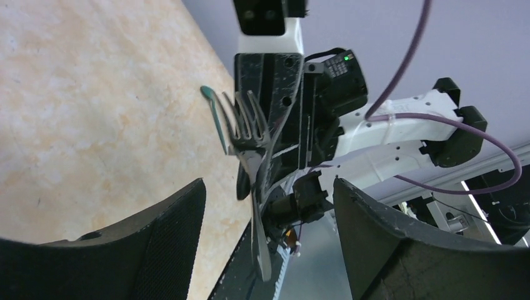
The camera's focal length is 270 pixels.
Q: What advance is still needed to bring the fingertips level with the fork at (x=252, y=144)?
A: 4.3 centimetres
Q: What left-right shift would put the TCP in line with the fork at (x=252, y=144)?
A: left: 1.2 centimetres
